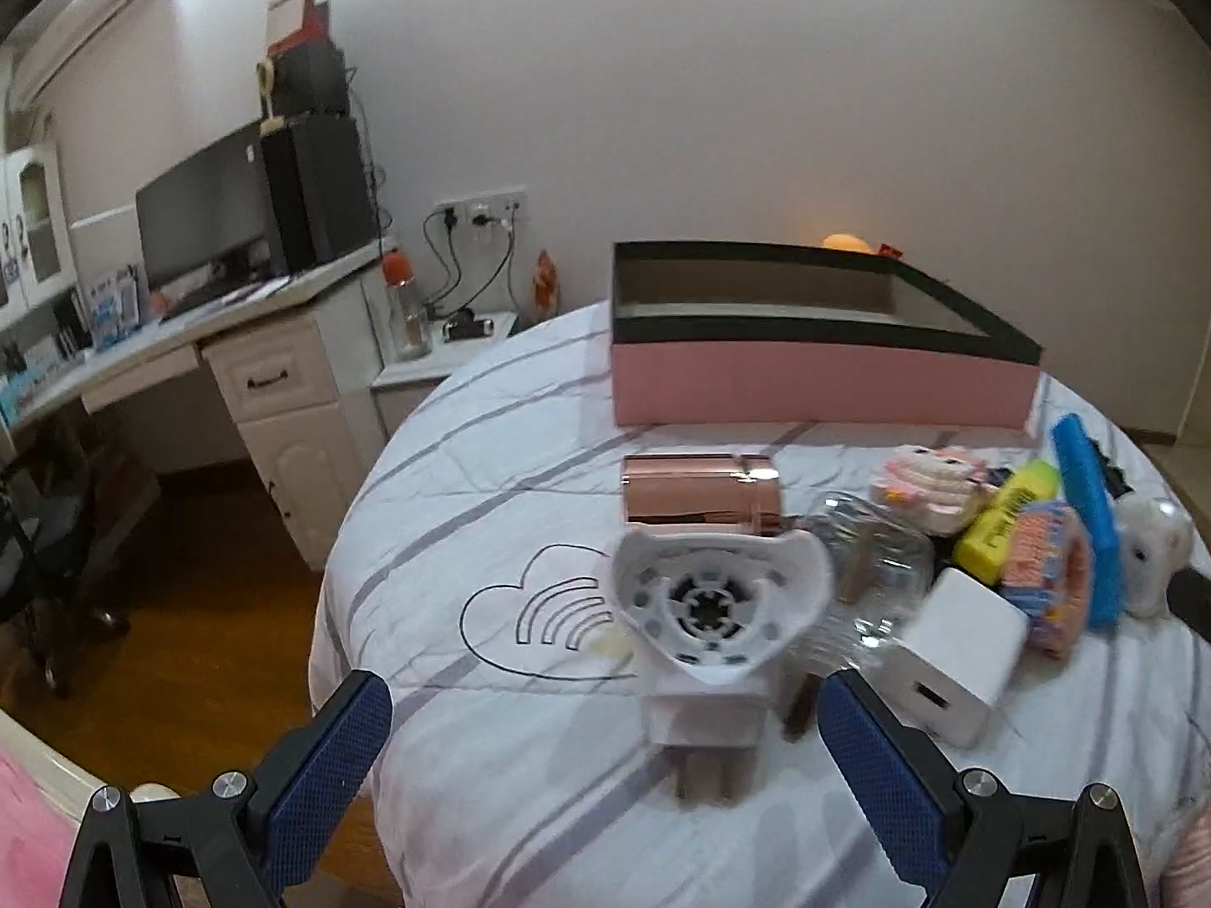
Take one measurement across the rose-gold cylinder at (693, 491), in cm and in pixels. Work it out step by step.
Physical size: about 4.7 cm
Opposite edges: (622, 489), (780, 495)
Size in the image = sqrt((780 - 622)^2 + (495 - 489)^2) = 158 px
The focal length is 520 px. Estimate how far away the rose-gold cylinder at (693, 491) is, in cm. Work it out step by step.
Distance = focal length * physical size / size in the image = 520 * 4.7 / 158 = 15.5 cm
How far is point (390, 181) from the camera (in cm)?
106.9
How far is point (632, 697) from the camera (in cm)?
14.2
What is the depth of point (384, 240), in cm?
110.5
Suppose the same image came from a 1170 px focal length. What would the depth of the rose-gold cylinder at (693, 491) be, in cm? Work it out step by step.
Distance = focal length * physical size / size in the image = 1170 * 4.7 / 158 = 34.8 cm
